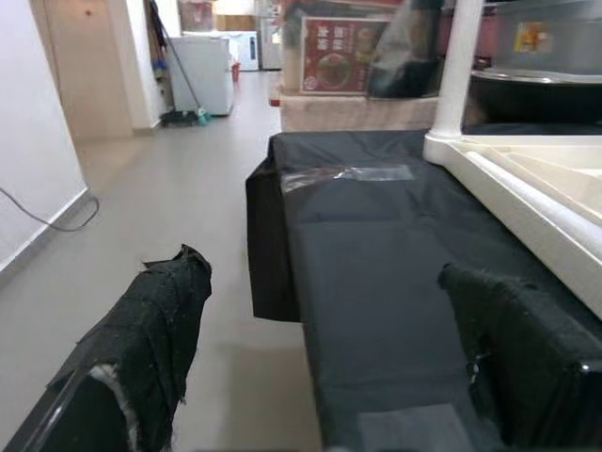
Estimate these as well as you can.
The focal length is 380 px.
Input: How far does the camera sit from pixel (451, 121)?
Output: About 0.571 m
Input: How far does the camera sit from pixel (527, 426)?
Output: About 0.068 m
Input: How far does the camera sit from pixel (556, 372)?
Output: About 0.062 m
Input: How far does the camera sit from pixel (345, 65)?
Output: About 1.038 m
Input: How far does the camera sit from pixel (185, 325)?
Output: About 0.085 m
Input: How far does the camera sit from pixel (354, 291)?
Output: About 0.311 m
